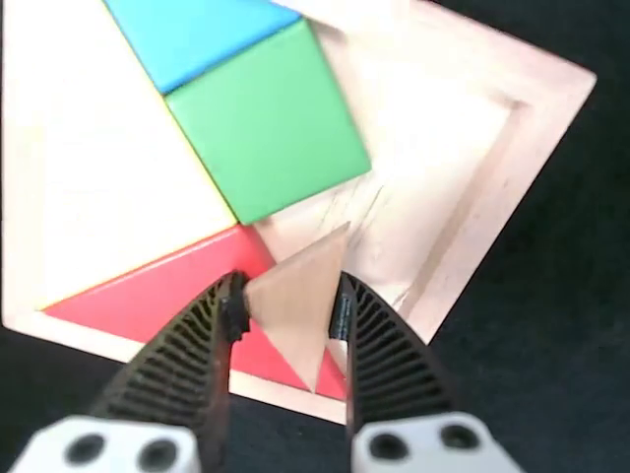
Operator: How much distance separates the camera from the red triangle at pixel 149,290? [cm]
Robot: 12.7
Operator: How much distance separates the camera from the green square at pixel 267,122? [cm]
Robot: 10.0
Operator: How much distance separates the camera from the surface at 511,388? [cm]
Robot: 14.8
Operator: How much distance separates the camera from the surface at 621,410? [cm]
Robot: 15.2
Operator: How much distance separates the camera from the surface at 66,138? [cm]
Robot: 11.0
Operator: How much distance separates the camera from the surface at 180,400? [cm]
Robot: 8.4
